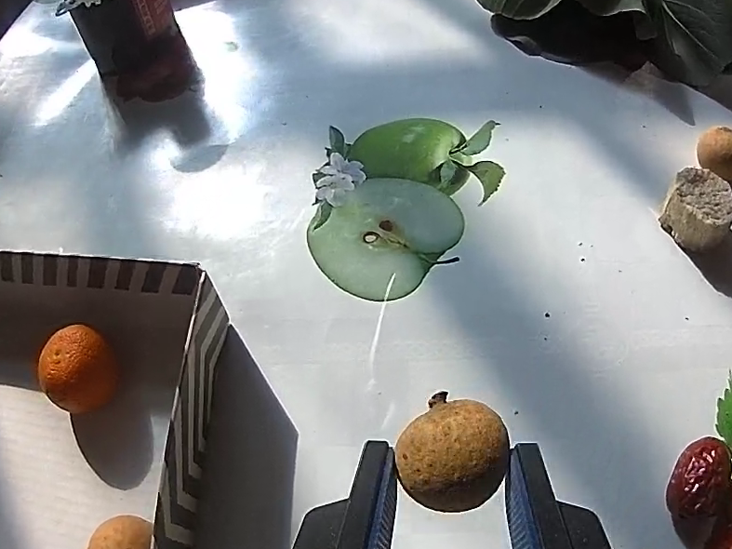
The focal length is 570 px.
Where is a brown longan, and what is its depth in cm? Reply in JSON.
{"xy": [451, 475], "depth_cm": 11.3}
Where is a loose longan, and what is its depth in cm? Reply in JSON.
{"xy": [721, 153], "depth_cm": 21.6}
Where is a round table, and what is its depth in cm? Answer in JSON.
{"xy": [194, 165], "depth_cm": 23.6}
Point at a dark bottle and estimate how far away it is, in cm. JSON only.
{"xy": [129, 17], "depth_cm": 24.2}
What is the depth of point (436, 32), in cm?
27.5
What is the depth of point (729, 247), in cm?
21.8
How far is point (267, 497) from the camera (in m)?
0.175
